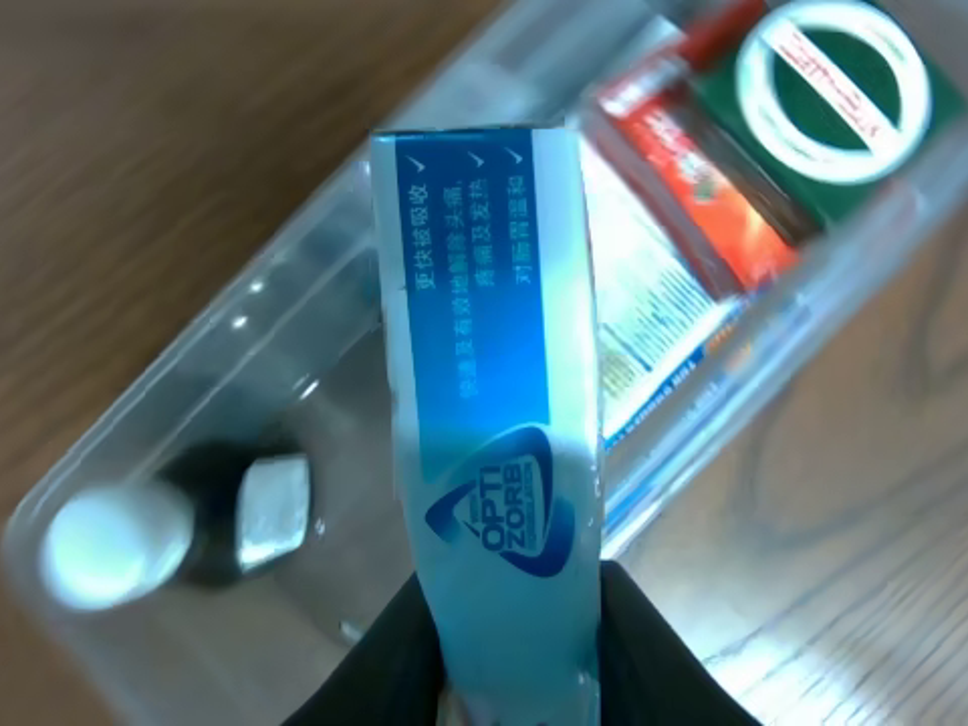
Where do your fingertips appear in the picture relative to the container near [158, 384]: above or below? Below.
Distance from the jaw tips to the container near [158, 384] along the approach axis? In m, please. 0.106 m.
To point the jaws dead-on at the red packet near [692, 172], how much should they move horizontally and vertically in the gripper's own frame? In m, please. 0.064 m to the right, 0.033 m up.
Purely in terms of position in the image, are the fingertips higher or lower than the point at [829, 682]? Higher.
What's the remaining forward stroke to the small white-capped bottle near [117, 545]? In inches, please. 2.3 in.
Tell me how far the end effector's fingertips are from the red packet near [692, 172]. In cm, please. 17.5 cm.
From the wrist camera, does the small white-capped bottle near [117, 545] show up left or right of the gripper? Left.
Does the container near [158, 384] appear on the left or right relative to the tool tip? Left.
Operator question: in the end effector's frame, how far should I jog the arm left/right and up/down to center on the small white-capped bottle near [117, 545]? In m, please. 0.100 m to the left, 0.044 m down.
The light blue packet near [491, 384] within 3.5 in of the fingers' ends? Yes.
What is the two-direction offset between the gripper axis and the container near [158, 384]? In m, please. 0.106 m to the left, 0.021 m down.
